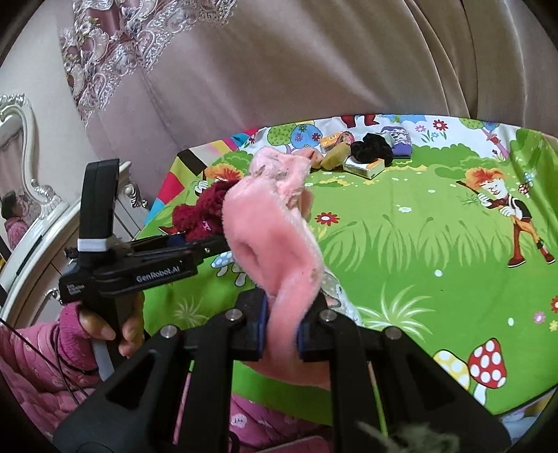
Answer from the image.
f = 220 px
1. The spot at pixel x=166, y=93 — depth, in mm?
about 513 millimetres
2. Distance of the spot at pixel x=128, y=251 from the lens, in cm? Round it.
about 15 centimetres
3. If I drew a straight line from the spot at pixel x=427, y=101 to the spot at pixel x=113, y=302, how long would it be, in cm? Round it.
about 70 centimetres
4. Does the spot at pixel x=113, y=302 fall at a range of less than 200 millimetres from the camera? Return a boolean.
true
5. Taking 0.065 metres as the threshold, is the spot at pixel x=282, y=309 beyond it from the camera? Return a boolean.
true
